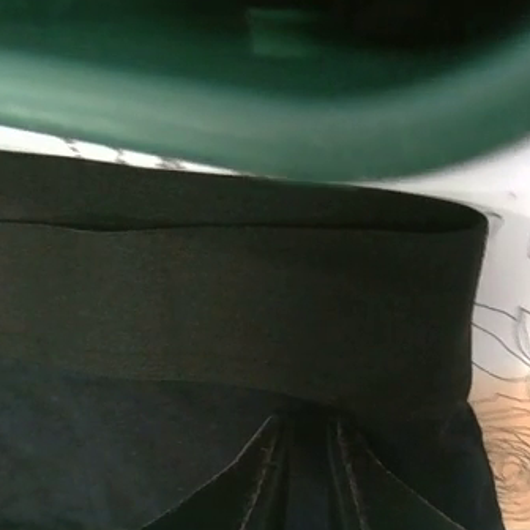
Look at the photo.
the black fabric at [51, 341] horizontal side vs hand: left
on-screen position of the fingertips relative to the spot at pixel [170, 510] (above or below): above
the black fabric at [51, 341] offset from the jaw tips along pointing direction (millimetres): 25
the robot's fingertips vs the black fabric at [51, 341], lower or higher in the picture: lower
